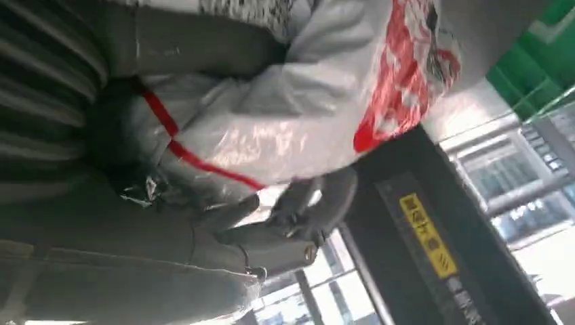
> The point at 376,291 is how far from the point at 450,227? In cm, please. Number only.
10.8
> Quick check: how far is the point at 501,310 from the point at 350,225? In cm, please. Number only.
16.5
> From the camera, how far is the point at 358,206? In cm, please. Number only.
33.9
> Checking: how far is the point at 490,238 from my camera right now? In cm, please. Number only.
31.2
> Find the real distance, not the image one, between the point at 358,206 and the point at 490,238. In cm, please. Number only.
14.2
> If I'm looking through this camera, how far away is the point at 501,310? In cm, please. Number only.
28.7
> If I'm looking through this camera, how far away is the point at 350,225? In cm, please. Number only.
33.3
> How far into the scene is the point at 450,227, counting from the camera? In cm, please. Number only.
31.9
